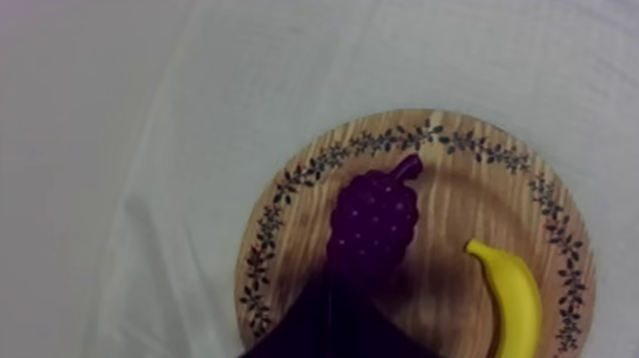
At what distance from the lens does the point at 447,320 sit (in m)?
0.329

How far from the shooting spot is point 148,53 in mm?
438

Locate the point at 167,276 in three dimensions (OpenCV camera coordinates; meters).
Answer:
(-0.172, 0.110, 0.428)

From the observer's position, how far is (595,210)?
0.977 ft

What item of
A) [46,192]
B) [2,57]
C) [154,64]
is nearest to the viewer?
[2,57]

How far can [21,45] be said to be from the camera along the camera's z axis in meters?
0.297

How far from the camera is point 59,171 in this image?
37.6 centimetres

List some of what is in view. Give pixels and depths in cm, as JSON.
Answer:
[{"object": "wooden board", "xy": [462, 187], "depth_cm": 33.9}]

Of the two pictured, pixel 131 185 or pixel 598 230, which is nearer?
pixel 598 230

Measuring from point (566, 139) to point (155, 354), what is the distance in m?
0.494

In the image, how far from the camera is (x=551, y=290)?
0.298 m

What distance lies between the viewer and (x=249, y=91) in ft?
1.394

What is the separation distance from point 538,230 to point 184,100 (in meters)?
0.398

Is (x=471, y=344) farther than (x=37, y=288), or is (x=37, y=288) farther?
(x=37, y=288)

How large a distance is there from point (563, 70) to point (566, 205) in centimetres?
12.8

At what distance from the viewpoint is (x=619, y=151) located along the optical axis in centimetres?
29.5

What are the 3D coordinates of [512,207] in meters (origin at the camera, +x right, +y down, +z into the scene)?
(0.165, 0.024, 0.320)

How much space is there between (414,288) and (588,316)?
162mm
